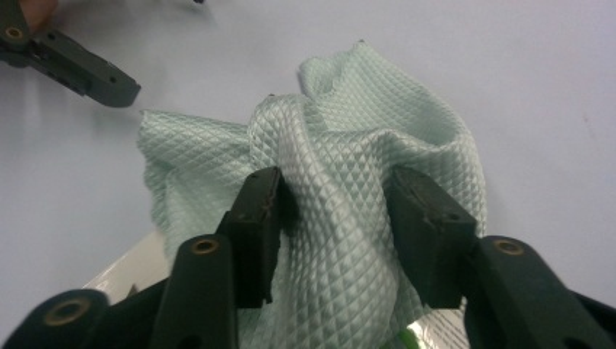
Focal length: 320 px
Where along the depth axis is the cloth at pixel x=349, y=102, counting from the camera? 16.2 centimeters.
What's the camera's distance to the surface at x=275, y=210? 8.5 centimeters.
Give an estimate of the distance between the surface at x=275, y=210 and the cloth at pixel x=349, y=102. 9.4 centimeters.
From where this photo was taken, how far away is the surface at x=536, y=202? 14.1 centimeters.
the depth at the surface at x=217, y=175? 11.8 centimeters.
